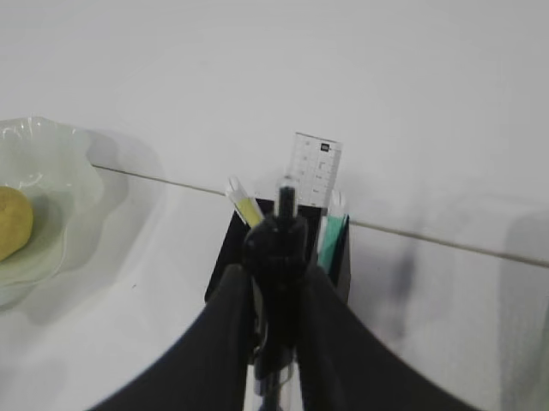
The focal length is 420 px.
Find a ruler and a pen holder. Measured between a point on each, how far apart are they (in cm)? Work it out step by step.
Ruler: pixel (315, 156), depth ≈ 25.2 cm
Pen holder: pixel (232, 248), depth ≈ 26.7 cm
Gap across the image ≈ 7.7 cm
Depth gap = 26.7 - 25.2 = 1.5 cm
Distance = √(gap across the image² + depth gap²) = √(7.7² + 1.5²) = 7.8 cm
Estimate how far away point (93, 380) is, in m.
0.330
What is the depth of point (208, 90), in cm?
50.4
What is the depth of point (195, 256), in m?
0.379
